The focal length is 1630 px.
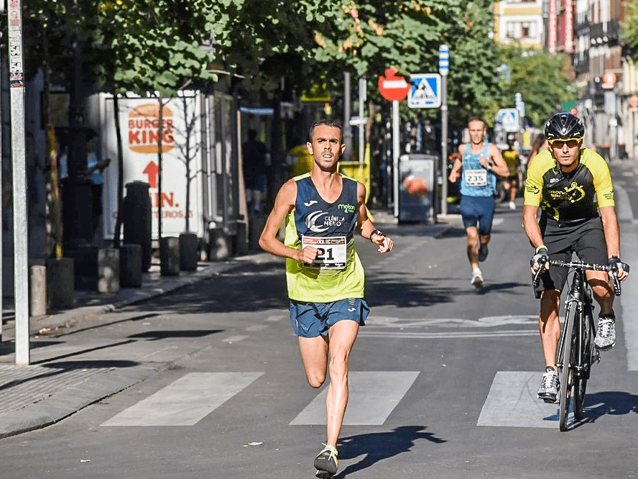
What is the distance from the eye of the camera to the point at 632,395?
402 inches

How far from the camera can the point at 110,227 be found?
83.7ft

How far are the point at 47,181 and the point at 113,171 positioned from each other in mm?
6637

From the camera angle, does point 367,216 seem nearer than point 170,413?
Yes

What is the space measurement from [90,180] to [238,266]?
3.99 m

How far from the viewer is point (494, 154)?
18.4m

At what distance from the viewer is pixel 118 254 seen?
61.6ft

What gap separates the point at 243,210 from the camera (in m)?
28.0

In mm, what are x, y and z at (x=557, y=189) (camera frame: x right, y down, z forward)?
(1364, -285, 9322)

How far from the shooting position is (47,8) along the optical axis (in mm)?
16371

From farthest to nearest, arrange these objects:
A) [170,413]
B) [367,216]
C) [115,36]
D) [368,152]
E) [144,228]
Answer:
1. [368,152]
2. [144,228]
3. [115,36]
4. [170,413]
5. [367,216]

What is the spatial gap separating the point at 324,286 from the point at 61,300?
30.3 feet

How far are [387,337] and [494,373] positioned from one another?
260 cm

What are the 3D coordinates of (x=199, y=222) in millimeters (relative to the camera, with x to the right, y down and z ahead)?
(-1841, -260, 25123)

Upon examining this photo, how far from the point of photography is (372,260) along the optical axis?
2366cm

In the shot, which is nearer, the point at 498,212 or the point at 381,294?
the point at 381,294

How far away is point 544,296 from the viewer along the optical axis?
31.3 feet

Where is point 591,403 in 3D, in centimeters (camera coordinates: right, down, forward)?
(167, 100, 998)

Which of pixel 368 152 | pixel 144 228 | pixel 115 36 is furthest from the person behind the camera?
pixel 368 152

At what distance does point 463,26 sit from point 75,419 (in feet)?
115

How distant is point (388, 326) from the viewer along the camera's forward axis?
582 inches

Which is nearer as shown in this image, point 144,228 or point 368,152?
point 144,228

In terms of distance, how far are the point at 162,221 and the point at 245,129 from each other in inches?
533
